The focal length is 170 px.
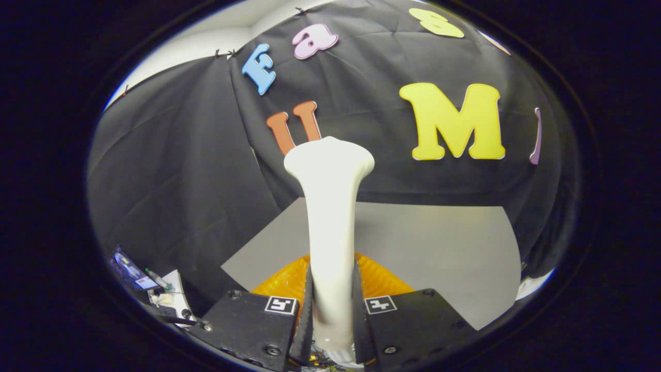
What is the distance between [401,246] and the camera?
205 millimetres

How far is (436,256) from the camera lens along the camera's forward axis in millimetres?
167

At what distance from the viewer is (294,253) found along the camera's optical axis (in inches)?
9.29

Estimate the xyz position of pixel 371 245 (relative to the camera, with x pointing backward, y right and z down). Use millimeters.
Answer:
(-226, 52, 97)

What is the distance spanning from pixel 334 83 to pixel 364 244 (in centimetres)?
59.1

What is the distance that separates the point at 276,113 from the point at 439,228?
76.6 cm

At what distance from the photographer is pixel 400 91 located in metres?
0.426

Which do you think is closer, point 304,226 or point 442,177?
point 304,226

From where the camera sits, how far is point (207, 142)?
56.4 centimetres

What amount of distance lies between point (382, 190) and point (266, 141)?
60.9cm

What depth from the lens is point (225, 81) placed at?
53.7cm

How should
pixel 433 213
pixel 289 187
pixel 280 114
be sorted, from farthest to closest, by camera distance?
pixel 289 187
pixel 280 114
pixel 433 213

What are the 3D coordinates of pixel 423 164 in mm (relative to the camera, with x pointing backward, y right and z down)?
(-550, 328, -100)

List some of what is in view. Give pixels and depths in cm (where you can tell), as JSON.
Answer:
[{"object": "pale grey counter", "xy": [439, 248], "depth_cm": 17.8}, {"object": "device screen", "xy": [135, 274]}, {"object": "white garment steamer", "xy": [330, 217]}, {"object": "square black-and-white marker", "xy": [380, 305], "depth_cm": 5.7}]

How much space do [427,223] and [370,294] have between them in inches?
7.96

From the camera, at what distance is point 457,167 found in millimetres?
493

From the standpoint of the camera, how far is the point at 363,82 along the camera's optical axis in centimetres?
45.3

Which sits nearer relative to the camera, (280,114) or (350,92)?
(350,92)
